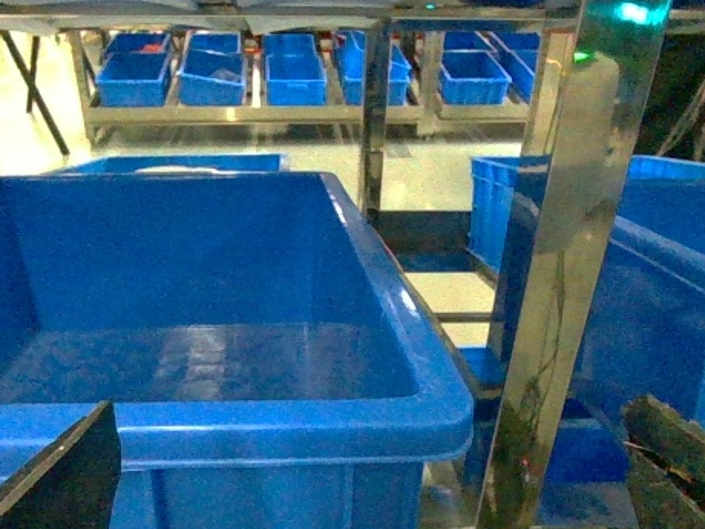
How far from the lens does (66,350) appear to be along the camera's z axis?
1.979ft

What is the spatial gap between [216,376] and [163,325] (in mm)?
127

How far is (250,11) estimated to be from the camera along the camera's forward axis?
714 mm

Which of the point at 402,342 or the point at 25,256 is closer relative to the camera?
the point at 402,342

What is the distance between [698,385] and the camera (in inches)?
14.61

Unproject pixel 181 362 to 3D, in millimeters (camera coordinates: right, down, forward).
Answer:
(-165, 95, 585)

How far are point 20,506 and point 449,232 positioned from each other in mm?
1085

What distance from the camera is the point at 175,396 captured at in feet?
1.748

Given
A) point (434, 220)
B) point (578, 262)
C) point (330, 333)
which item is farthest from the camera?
point (434, 220)

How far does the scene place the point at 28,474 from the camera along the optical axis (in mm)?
77

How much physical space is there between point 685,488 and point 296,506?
145 millimetres

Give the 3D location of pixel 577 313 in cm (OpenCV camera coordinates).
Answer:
(11.7, 2.6, 33.0)

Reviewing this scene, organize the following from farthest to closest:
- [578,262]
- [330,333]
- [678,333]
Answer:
[330,333] → [678,333] → [578,262]

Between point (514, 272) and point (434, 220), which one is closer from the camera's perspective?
point (514, 272)

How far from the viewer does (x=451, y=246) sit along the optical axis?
3.729 feet

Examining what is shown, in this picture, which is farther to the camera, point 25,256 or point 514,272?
point 25,256

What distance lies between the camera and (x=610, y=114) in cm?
28.2

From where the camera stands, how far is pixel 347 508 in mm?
209

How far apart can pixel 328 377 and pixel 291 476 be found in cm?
35.4

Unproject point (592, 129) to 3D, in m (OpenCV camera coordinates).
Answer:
(0.105, -0.059, 0.284)

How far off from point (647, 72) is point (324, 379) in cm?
36.7

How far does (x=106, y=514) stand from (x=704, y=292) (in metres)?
0.361

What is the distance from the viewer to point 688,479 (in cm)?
8.6
